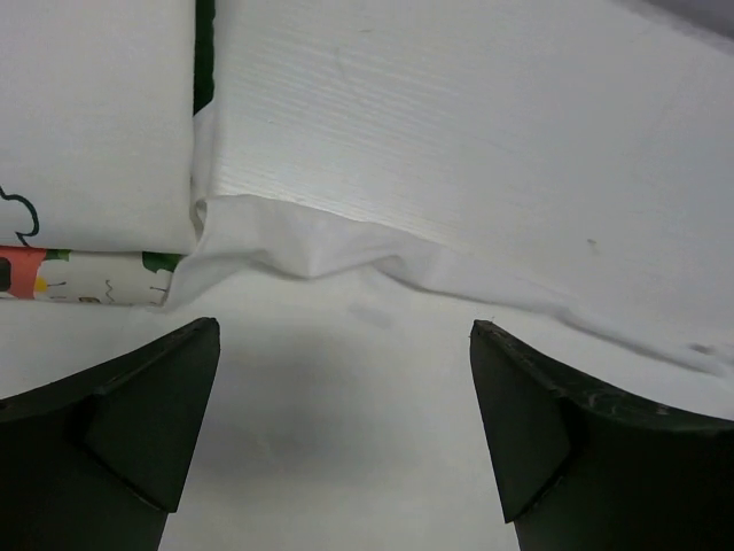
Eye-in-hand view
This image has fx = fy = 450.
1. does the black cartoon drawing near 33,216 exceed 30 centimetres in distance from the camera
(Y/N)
N
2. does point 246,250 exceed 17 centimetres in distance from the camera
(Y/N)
Y
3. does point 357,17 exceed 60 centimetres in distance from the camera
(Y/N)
N
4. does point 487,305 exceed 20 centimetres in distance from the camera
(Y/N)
Y
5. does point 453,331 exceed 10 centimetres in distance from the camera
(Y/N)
Y
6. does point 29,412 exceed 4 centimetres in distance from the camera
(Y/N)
Y
